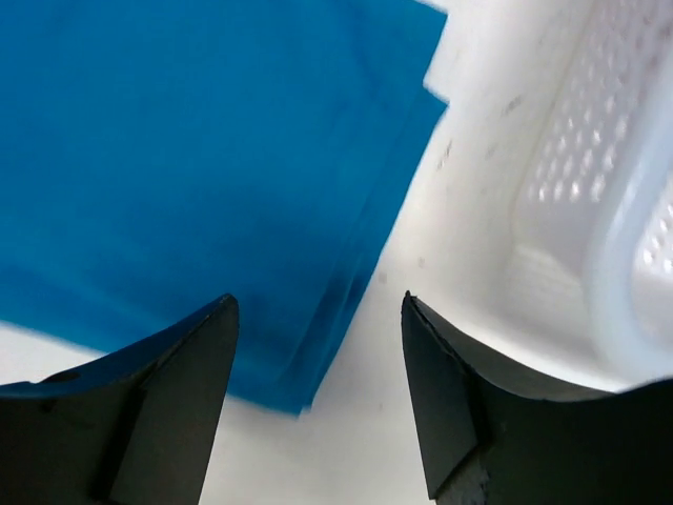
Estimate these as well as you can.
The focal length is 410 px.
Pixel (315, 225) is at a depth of 199 mm.
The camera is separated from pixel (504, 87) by 203 mm.
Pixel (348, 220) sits 201 mm from the camera.
